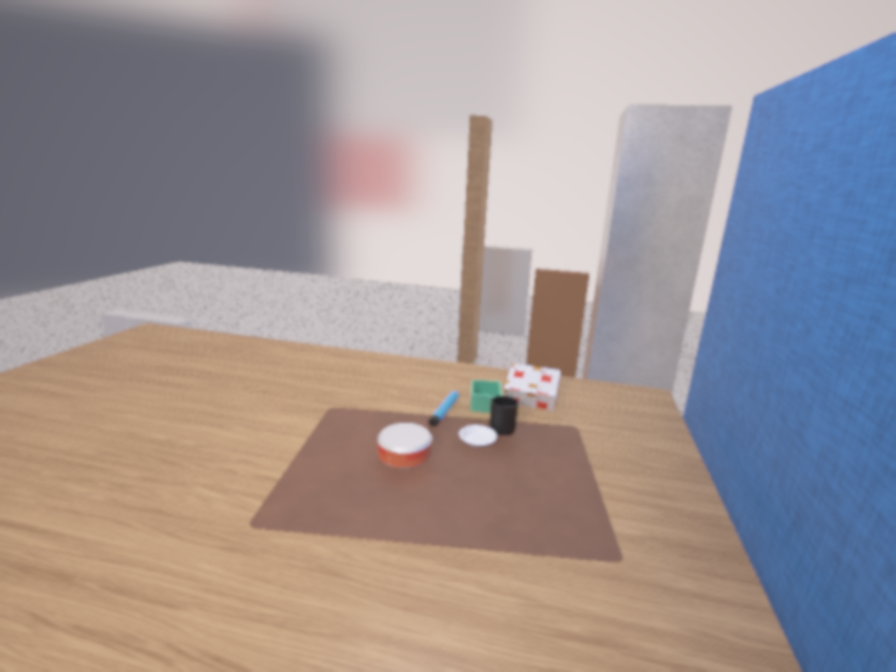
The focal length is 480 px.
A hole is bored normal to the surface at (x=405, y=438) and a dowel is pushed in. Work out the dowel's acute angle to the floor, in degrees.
~90 deg

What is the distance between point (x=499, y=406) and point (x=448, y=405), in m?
~0.122 metres

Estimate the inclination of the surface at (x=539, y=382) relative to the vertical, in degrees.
~73 deg

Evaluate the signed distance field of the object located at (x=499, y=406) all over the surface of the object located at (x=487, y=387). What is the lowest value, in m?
~0.036 metres

